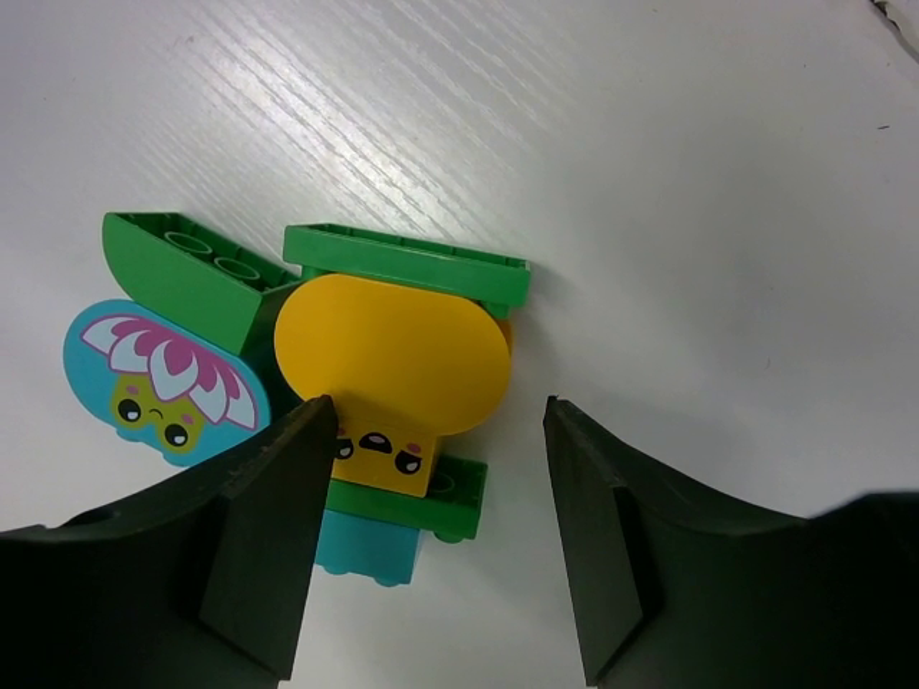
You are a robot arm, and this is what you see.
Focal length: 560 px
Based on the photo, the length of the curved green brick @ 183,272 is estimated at 5.1 cm.
